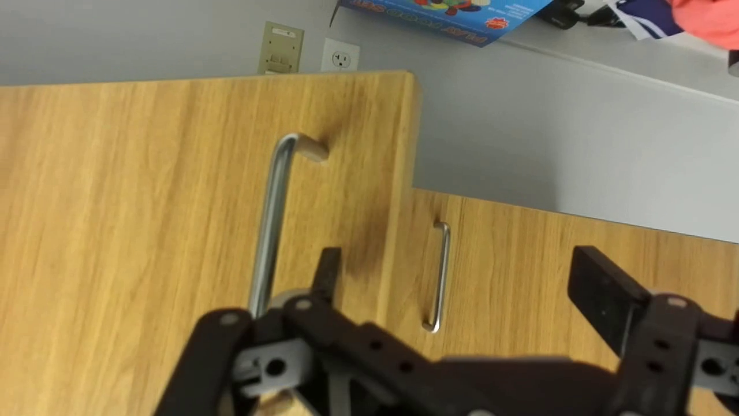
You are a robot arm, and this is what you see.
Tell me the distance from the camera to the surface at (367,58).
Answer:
approximately 827 mm
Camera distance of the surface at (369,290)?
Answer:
approximately 166 mm
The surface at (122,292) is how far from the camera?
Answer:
approximately 206 mm
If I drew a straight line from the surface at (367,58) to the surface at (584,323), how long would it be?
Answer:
approximately 603 mm
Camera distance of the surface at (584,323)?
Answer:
approximately 476 mm
